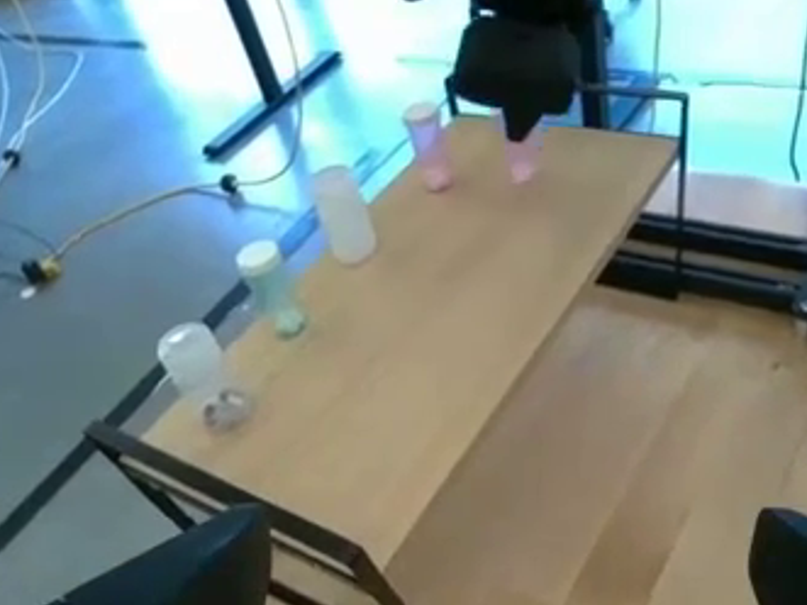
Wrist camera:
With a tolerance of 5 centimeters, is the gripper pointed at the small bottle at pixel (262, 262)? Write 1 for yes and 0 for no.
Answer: 0
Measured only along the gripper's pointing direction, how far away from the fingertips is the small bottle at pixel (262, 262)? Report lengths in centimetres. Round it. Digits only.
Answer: 38
